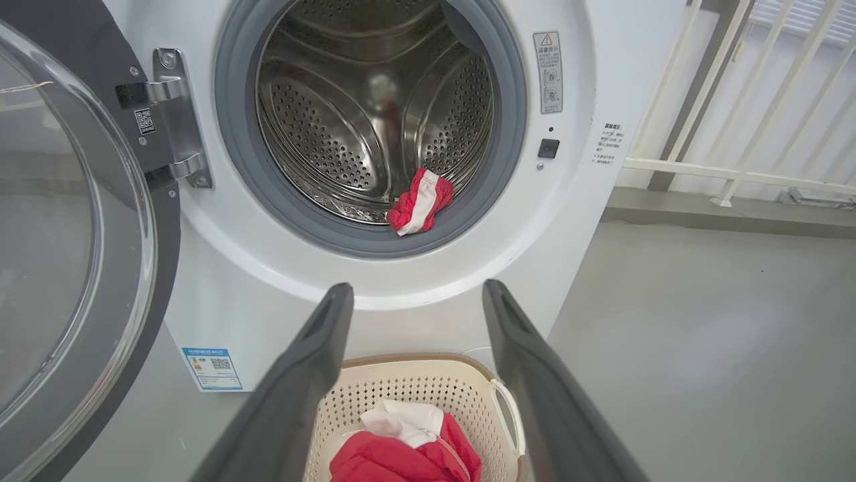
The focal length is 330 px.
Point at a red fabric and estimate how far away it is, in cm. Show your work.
Pixel: (376, 459)
Edges: (342, 447), (471, 447)
Span in the image = 471 - 342 = 129 px
Actual span ≈ 18.4 cm
Depth = focal length * actual span / span in the image = 330 * 18.4 / 129 = 47.1 cm
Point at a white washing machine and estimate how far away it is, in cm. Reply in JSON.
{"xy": [447, 102], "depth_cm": 66.7}
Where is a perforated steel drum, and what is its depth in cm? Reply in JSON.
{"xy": [376, 91], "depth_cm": 65.1}
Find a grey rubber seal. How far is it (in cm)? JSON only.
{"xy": [366, 242], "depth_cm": 43.4}
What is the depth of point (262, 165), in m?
0.370
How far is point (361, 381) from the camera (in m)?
0.509
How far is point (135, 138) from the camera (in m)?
0.266
